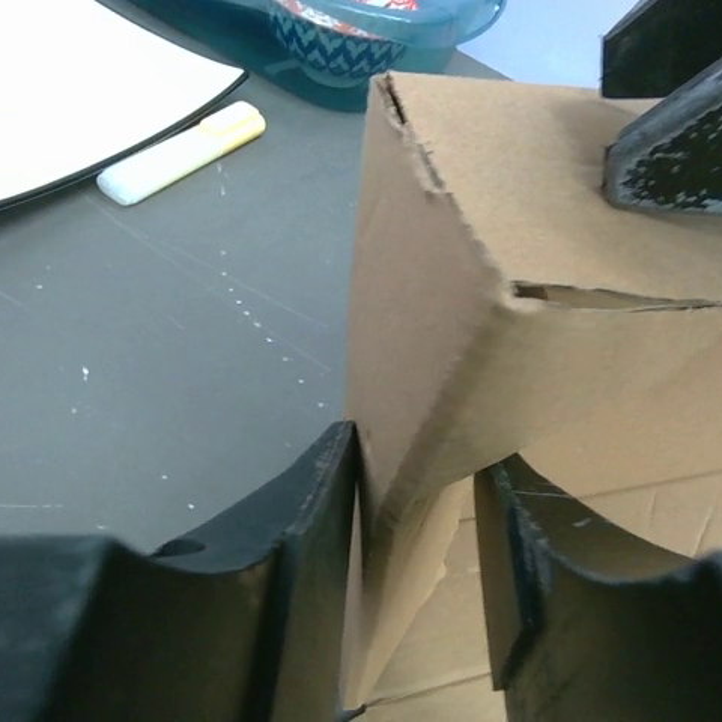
(1) Sideways, where's the yellow marker compared to the fingertips? Use cm.
Solution: left: 14.5 cm
(2) gripper pushed 45 cm where it points... still short of the yellow marker?
Solution: nope
(3) Q: lateral offset of the box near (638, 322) from the end effector's fingertips. Use cm.
Solution: right: 3.2 cm
